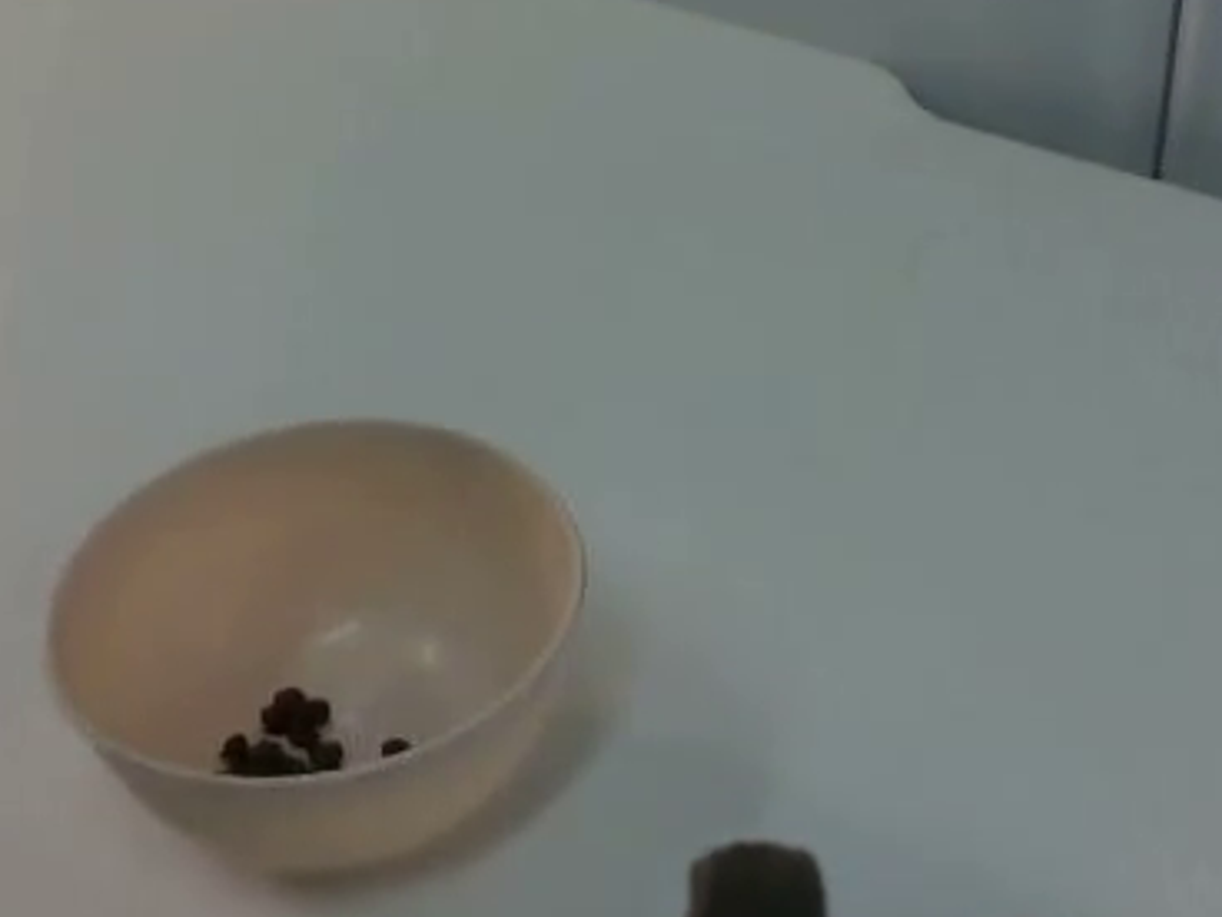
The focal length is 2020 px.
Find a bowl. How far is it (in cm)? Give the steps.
Position in the image: (340, 556)
Edges: (155, 805), (505, 455)
Size in the image = sqrt((505 - 155)^2 + (805 - 455)^2) = 495 px
Actual size ≈ 14.1 cm
Depth = focal length * actual size / size in the image = 2020 * 14.1 / 495 = 57.5 cm
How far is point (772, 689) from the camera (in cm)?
60.1
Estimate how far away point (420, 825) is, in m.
0.52
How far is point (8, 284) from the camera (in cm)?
79.4
